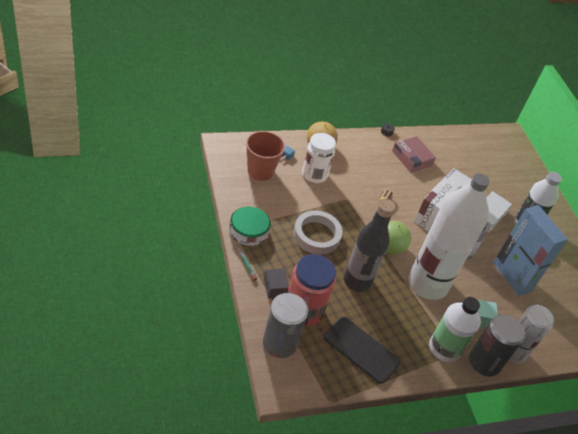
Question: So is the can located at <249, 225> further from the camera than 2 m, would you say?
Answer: no

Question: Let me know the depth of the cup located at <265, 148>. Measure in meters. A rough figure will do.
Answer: 1.7 m

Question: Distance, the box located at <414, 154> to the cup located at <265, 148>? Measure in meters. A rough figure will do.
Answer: 0.4 m

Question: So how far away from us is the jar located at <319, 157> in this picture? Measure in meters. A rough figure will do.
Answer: 1.6 m

